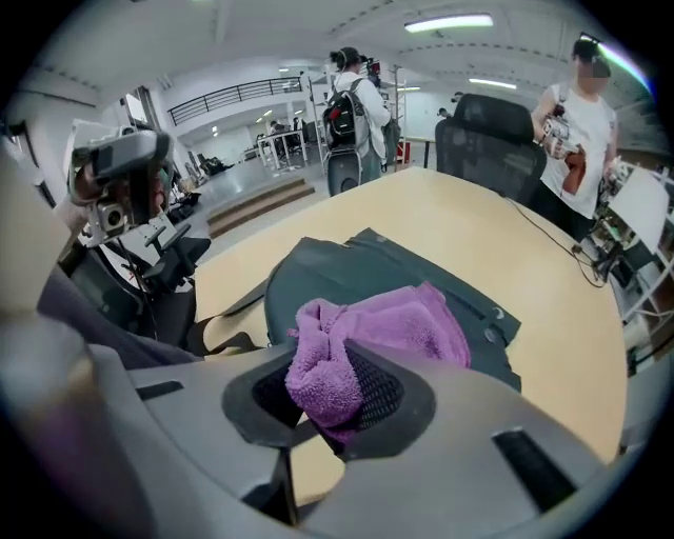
Distance from point <204, 339> to point <246, 233>? Measure in metres. Return JSON.
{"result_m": 2.154}
the camera and point <436, 210> more than 0.23 meters apart? Return JSON.
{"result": true}
From where the camera stands, is point <191, 259> or point <387, 252> closer? Return JSON.
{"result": "point <387, 252>"}
Along the optical axis, what's the offset from point <204, 339> to point <452, 247>? Measure in metres. Return JSON.
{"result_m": 0.083}
What distance is point <246, 233> from the camera at? Measure in metres. Return JSON.
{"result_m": 2.025}
I'd like the distance from the camera to point <453, 157>. Measure in metres. Return JSON.
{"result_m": 0.552}
